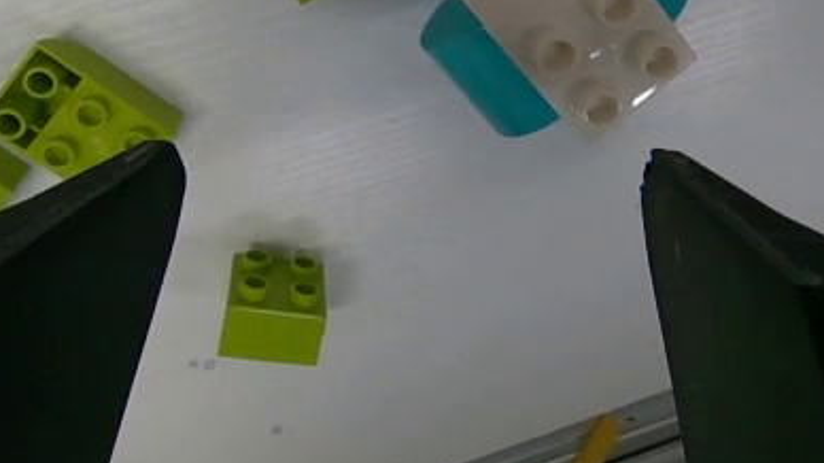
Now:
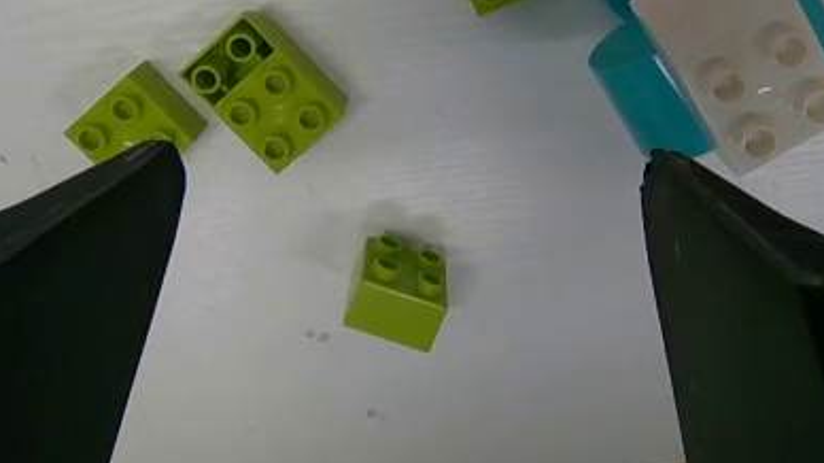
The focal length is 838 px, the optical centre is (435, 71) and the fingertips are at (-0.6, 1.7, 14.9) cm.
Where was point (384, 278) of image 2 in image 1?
[252, 299]
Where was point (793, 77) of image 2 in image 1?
[625, 33]
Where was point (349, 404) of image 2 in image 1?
[246, 426]
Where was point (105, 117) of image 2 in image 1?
out of view
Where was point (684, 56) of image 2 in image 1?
[506, 28]
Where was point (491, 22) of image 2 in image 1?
[317, 8]
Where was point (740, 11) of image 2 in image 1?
out of view
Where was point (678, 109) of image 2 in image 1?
[519, 83]
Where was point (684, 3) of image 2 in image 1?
out of view
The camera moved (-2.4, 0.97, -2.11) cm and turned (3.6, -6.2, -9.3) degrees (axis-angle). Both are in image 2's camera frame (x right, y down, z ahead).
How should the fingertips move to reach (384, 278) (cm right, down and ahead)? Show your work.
Match in image 1: (252, 299)
Lens distortion: small
With the camera's turn undone = (252, 299) rotated by (-3.6, 6.2, 9.3) degrees = (304, 326)
Shift in x = 304 - 384 = -80 px
Pixels from centre = 304 - 435 = -131 px
Depth = (focal length · move right - pixels from centre · move ahead) / shift = (838 · (-2.4) - (-131) · (-2.11)) / (-80) = (-2011.2 - 276.41) / (-80) = -2287.61 / (-80) = 28.6 cm
Right of the camera = (x - centre x) · depth / focal length = (384 - 435) · 28.6 / 838 = -1.7 cm
Down from the camera = (y - centre y) · depth / focal length = (278 - 71) · 28.6 / 838 = 7.1 cm
Offset = (right, down, depth) - fingertips = (-1.7, 7.1, 28.6) - (-0.6, 1.7, 14.9) = (-1.1, 5.4, 13.7) cm
If I closed now, would that point be between the fingertips? no
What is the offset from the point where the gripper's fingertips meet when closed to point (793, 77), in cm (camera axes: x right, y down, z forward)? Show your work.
Match in image 1: (625, 33)
Lens distortion: small
With the camera's turn undone = (625, 33) rotated by (-3.6, 6.2, 9.3) degrees = (722, 125)
Shift in x = 722 - 793 = -71 px
Pixels from centre = 722 - 435 = 287 px
Depth = (focal length · move right - pixels from centre · move ahead) / shift = (838 · (-2.4) - 287 · (-2.11)) / (-71) = (-2011.2 - (-605.57)) / (-71) = -1405.63 / (-71) = 19.8 cm
Right of the camera = (x - centre x) · depth / focal length = (793 - 435) · 19.8 / 838 = 8.5 cm
Down from the camera = (y - centre y) · depth / focal length = (77 - 71) · 19.8 / 838 = 0.1 cm
Offset = (right, down, depth) - fingertips = (8.5, 0.1, 19.8) - (-0.6, 1.7, 14.9) = (9.1, -1.6, 4.9) cm
If I closed now, would that point be between the fingertips? no
